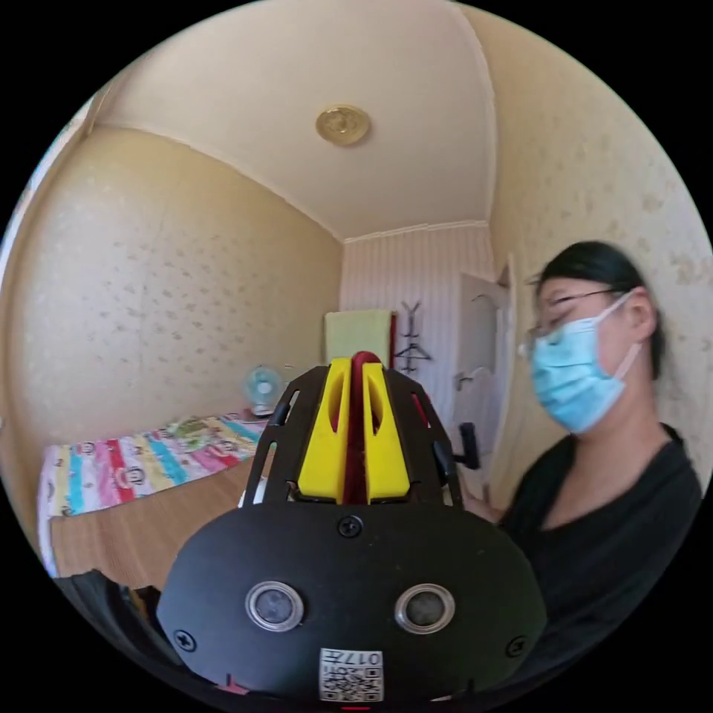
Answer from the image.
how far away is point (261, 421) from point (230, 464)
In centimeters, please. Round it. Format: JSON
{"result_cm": 73}
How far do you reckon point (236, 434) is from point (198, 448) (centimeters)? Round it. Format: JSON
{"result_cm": 36}
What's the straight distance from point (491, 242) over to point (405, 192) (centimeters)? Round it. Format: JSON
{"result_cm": 133}
